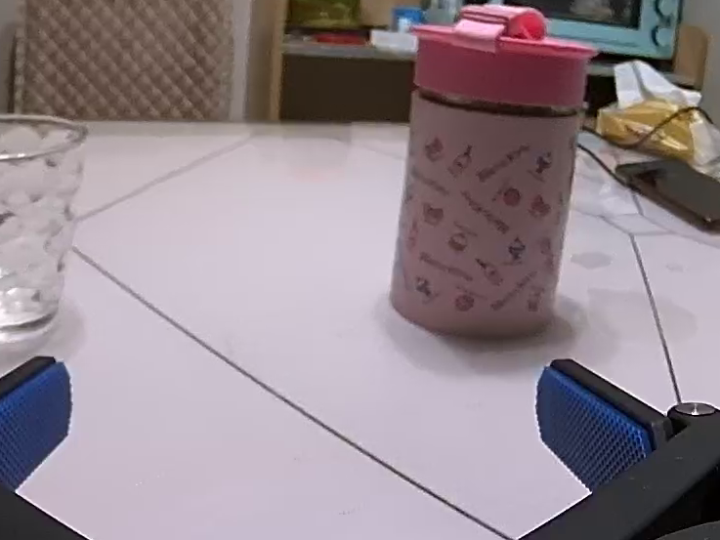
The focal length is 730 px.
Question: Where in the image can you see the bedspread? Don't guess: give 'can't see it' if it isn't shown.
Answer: can't see it

